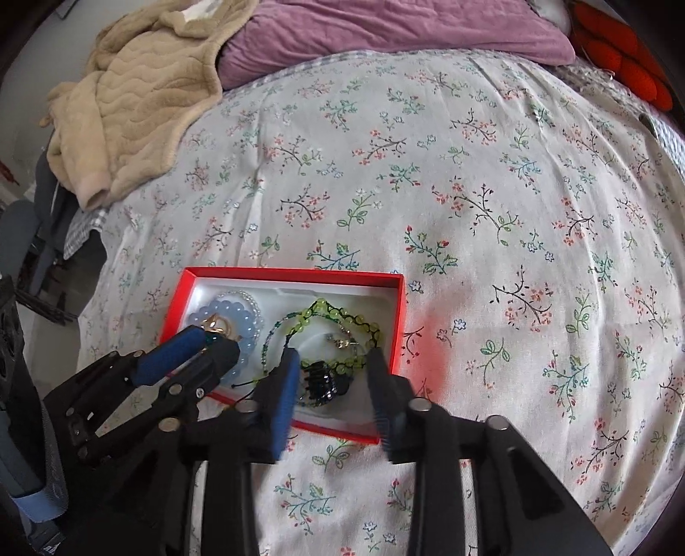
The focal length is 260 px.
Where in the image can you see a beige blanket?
(137, 94)

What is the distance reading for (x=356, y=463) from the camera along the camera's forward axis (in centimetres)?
15.7

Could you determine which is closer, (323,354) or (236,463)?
(236,463)

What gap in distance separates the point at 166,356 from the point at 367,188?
0.22m

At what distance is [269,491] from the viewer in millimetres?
160

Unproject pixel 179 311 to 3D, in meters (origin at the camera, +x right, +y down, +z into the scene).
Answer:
(-0.133, 0.019, 0.197)

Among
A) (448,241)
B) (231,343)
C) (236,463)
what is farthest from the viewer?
(448,241)

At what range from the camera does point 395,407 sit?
8.0cm

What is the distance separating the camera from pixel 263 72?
1.350 ft

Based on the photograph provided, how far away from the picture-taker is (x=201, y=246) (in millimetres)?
278

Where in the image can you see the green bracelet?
[325, 314]

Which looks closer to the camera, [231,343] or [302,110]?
[231,343]

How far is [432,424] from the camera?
69mm

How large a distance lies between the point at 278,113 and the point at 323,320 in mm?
295

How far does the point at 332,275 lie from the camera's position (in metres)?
0.16

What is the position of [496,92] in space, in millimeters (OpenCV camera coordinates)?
(202, -247, 212)

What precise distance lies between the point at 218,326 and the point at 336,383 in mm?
97

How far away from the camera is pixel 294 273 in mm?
169

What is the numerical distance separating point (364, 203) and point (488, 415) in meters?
0.20
